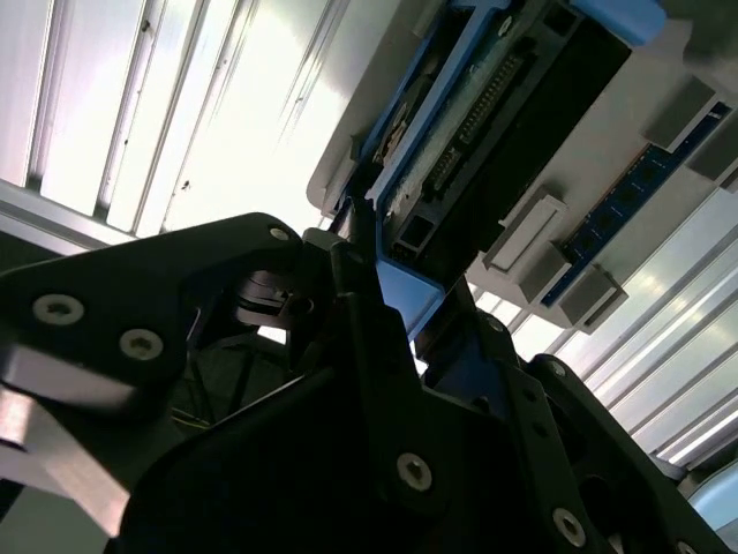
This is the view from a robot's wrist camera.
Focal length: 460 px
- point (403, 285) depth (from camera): 12 cm
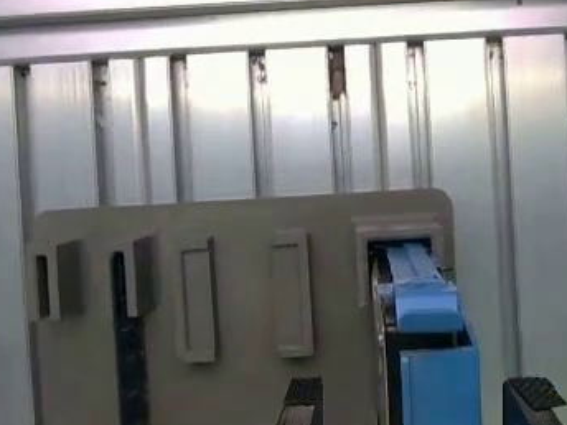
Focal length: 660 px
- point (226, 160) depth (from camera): 34 cm
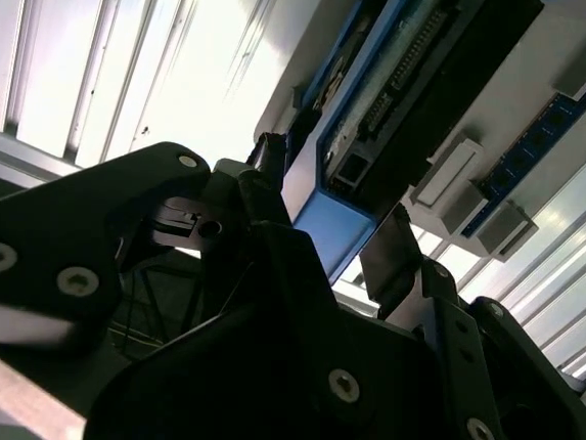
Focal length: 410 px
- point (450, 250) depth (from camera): 32 cm
